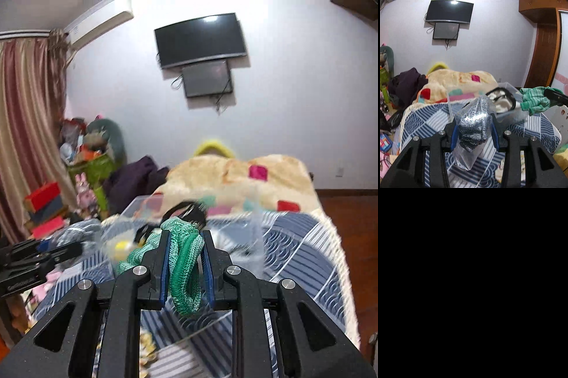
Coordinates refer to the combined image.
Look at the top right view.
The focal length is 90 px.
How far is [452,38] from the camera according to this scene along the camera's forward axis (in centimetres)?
117.8

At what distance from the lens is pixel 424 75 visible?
76.0 centimetres

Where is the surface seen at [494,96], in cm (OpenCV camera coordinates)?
(5.9, 0.6, 25.0)

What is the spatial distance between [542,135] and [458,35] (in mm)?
1593

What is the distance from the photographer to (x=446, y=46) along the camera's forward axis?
1.276m

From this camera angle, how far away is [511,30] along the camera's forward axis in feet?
4.656

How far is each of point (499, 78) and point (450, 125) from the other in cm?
200.4

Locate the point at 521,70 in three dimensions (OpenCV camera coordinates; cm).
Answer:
(124.5, -61.1, 206.8)

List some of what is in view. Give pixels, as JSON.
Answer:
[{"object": "clear plastic bag", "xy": [473, 129]}, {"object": "clear plastic storage bin", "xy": [511, 88]}]

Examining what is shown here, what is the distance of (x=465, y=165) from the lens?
0.117 metres

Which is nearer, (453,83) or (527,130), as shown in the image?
(527,130)

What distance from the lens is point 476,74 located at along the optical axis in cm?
86.1

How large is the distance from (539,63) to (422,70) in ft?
8.413

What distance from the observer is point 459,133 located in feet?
0.317

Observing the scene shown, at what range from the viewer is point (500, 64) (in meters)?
1.780

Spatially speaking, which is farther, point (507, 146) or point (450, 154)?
point (450, 154)

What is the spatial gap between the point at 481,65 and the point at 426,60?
1.038m

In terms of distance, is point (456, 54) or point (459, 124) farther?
point (456, 54)
